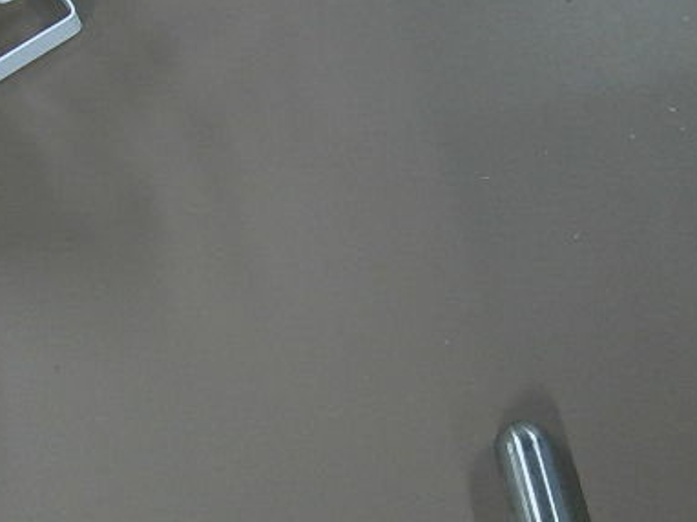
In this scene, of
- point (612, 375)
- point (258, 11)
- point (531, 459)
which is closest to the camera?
point (531, 459)

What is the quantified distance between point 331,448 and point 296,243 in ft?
0.303

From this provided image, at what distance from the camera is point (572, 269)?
394 mm

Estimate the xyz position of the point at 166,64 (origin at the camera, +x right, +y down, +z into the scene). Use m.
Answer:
(-0.086, -0.093, 0.402)

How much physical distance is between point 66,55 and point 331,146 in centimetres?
13.3

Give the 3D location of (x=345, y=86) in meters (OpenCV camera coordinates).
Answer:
(-0.002, -0.083, 0.407)

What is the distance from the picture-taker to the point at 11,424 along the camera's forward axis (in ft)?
1.163

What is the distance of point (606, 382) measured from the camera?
0.382 metres

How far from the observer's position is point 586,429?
1.234ft

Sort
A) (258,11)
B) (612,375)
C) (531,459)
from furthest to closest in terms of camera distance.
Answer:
(258,11), (612,375), (531,459)

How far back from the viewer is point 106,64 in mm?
399

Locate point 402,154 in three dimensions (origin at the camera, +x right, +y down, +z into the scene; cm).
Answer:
(2.5, -5.0, 40.1)

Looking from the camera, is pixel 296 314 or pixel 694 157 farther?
pixel 694 157

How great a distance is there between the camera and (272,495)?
0.357 metres

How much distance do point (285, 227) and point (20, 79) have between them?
5.66 inches

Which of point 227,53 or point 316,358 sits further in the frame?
point 227,53

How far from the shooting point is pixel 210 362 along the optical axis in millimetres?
369

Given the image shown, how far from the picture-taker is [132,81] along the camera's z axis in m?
0.398

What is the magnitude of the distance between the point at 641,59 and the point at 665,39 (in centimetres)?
1.7

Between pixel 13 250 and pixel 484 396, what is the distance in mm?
219

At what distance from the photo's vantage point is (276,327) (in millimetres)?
375

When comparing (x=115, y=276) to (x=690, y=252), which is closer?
(x=115, y=276)

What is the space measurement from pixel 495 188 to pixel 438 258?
4.4 cm
